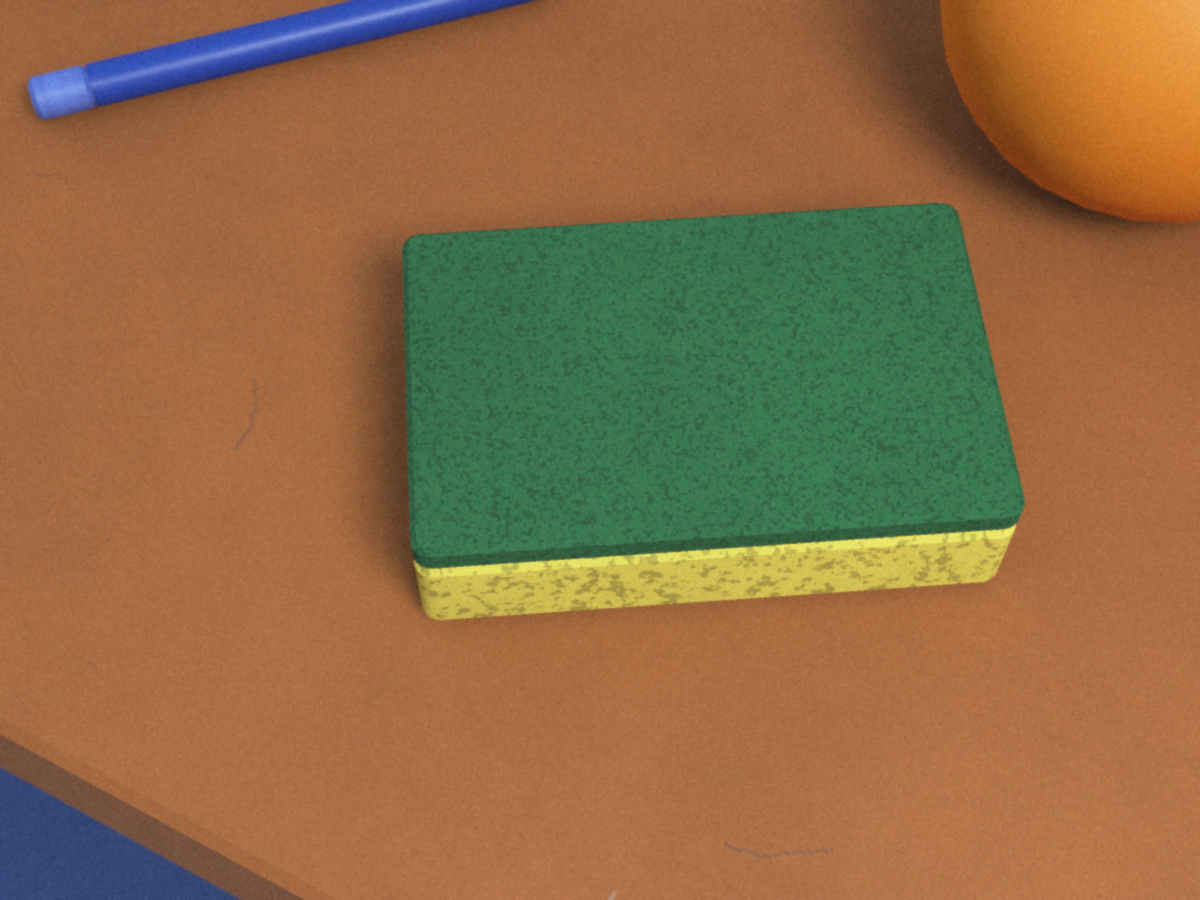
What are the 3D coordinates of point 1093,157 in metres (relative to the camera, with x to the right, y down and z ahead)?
(0.084, -0.050, 0.303)

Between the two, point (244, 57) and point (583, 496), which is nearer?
point (583, 496)

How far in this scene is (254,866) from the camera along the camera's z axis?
277 millimetres

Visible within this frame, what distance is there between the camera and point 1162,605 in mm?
299

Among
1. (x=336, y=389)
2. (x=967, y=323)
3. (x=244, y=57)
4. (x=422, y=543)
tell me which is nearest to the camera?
(x=422, y=543)

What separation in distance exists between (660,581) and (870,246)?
0.227 ft

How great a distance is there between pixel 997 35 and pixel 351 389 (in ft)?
0.422

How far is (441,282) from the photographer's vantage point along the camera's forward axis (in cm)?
30.2

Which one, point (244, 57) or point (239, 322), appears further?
point (244, 57)

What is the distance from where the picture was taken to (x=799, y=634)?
0.297m

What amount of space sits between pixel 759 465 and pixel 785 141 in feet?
0.307

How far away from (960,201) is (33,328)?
17.7 centimetres

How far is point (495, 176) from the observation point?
347 mm

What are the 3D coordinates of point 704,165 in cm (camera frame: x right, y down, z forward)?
(2.0, -5.6, 34.8)

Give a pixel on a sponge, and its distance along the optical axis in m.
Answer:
[701,411], 0.289 m

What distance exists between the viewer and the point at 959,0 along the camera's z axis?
312 mm

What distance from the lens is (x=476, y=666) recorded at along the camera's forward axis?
0.293m

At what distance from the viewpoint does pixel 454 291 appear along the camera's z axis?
301 mm
